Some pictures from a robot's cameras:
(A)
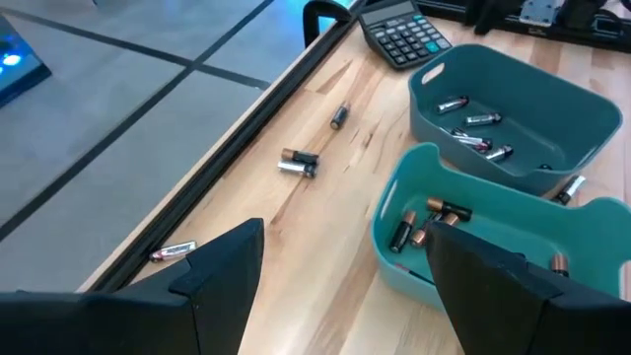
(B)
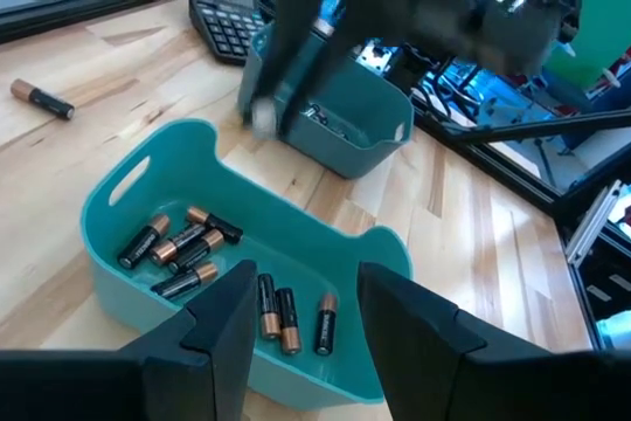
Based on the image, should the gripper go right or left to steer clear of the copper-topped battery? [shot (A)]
left
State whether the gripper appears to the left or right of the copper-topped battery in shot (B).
right
